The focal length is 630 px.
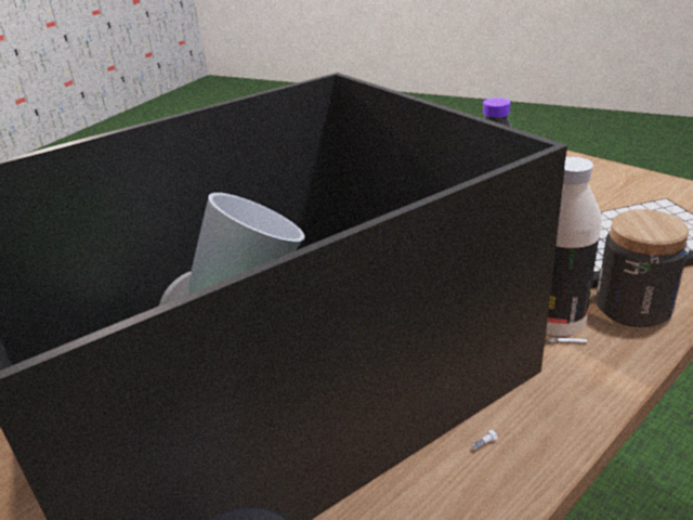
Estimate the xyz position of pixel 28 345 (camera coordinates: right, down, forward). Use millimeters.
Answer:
(-299, 80, 596)

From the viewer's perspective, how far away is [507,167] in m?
0.441

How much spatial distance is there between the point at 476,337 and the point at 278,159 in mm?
300

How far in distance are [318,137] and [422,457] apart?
35.9 centimetres

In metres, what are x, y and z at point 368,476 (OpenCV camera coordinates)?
(0.017, 0.166, 0.486)

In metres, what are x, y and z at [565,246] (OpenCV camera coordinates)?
(0.197, -0.012, 0.570)

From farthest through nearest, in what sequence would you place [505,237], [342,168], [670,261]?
[342,168], [670,261], [505,237]

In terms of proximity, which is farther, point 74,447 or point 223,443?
point 223,443

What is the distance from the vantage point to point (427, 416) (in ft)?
1.642

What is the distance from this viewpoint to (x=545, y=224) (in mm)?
490

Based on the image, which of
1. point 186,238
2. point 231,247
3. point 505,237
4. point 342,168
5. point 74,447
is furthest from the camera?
point 342,168

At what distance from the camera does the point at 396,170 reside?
64.5 centimetres

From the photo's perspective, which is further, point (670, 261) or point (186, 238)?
point (186, 238)

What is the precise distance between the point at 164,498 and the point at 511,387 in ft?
1.038

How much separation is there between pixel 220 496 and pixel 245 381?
0.276 ft

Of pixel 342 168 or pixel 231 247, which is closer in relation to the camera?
pixel 231 247

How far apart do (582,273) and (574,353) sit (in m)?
0.077

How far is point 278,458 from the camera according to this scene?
418 mm

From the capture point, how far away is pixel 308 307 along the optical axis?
1.244 feet

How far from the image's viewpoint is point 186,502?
38.5 centimetres

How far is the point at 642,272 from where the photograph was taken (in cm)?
58.7

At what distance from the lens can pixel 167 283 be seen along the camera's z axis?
65.6cm

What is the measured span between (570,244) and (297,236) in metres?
0.245
